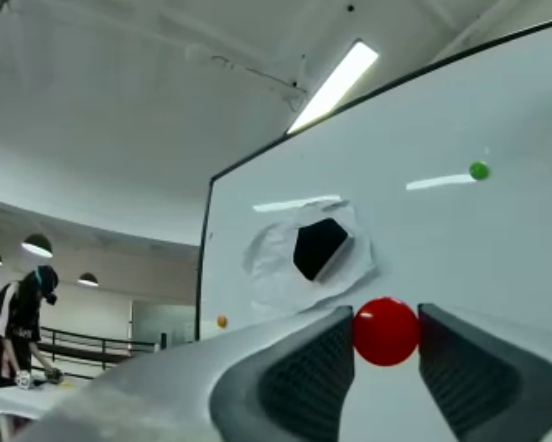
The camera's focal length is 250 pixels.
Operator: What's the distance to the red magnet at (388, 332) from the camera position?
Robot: ~10.0 cm
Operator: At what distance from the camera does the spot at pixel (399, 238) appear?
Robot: ~37.7 cm
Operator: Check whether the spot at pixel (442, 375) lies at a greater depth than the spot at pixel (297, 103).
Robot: no
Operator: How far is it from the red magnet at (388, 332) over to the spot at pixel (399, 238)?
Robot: ~31.6 cm
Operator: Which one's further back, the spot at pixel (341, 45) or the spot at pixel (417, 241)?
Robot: the spot at pixel (341, 45)
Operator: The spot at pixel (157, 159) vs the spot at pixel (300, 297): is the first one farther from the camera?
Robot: yes
